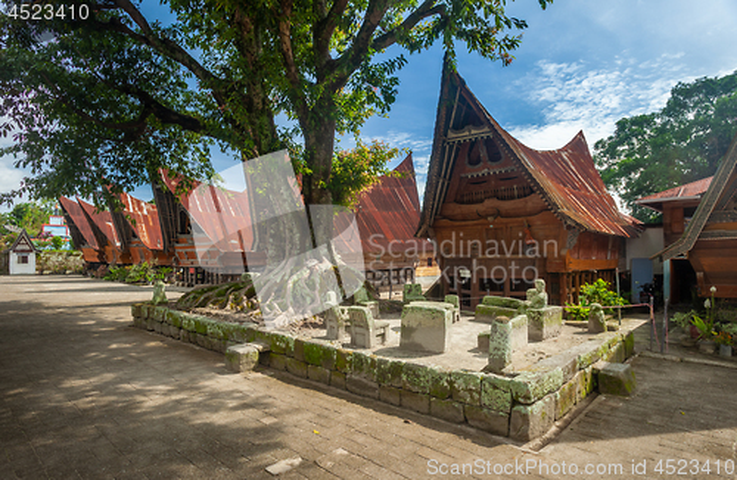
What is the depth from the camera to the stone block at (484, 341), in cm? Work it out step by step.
Edge pixels: (484, 331), (482, 352)
True size parallel to the image plane ~ 38.2 cm
Size in the image = sqrt((484 - 482)**2 + (352 - 331)**2) = 21 px
Focal length ~ 390 px
Depth = focal length * true size / size in the image = 390 * 38.2 / 21 = 709.4 cm
